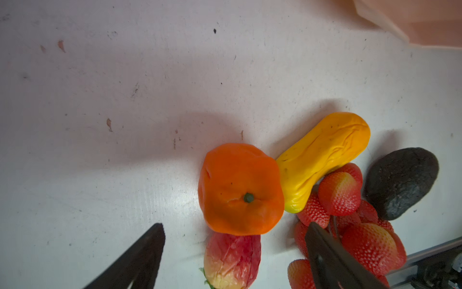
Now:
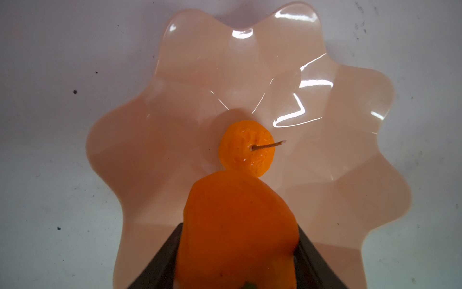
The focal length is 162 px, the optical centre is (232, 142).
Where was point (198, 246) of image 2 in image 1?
moved
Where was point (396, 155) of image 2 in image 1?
out of view
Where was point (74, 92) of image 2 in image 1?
out of view
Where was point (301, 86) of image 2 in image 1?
out of view
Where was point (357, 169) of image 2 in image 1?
out of view
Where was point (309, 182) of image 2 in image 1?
out of view
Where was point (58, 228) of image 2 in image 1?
out of view
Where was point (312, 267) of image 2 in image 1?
on the gripper
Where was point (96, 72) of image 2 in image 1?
out of view
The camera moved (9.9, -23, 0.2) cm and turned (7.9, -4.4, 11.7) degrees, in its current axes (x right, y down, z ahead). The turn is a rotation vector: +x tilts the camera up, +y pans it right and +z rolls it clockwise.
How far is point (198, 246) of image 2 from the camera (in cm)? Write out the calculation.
Same point in image 1: it moved, so can't triangulate
Depth ≈ 6.5 cm
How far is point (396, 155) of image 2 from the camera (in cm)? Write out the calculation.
Same point in image 1: out of view, so can't triangulate
Depth ≈ 22.9 cm
